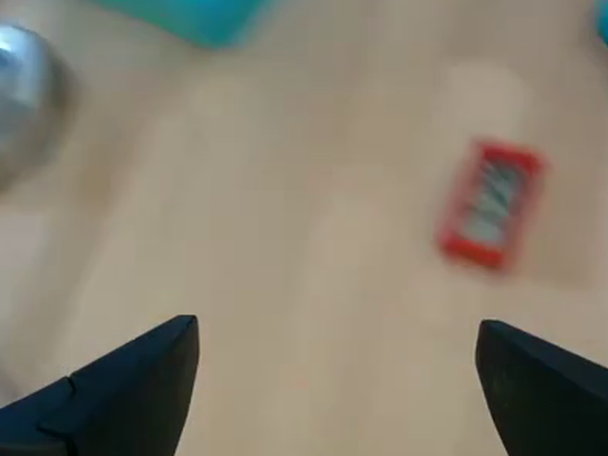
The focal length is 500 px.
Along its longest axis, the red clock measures 64mm.
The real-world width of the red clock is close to 37mm.
